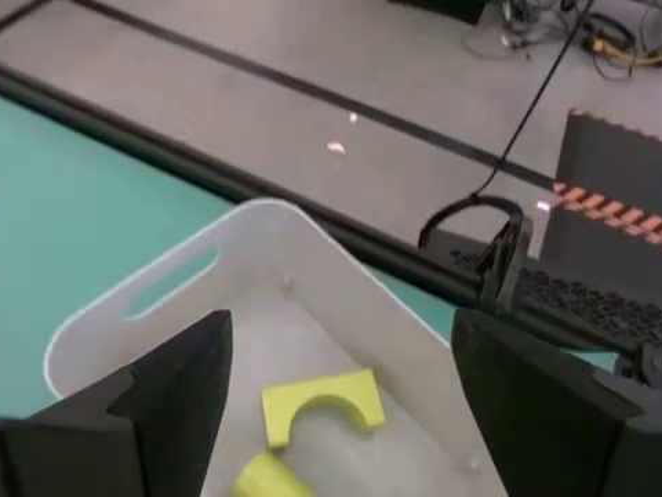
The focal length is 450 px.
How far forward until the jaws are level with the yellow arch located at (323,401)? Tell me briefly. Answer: 10.0 centimeters more.
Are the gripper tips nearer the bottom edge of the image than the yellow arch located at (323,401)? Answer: No.
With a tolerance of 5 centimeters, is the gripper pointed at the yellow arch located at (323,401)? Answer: no
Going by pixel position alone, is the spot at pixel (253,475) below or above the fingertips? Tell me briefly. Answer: In the picture, the spot at pixel (253,475) is below the fingertips.
